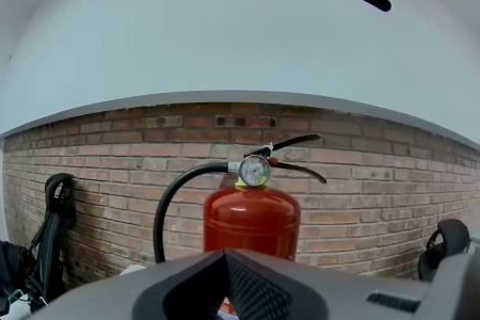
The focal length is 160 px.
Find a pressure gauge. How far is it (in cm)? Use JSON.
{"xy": [253, 170], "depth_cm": 18.7}
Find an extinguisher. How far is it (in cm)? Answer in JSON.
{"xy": [243, 216], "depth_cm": 16.4}
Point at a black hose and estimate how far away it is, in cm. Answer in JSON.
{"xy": [218, 166], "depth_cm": 21.3}
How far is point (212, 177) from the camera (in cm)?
59.8
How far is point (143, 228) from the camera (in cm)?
62.3
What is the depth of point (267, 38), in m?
0.432
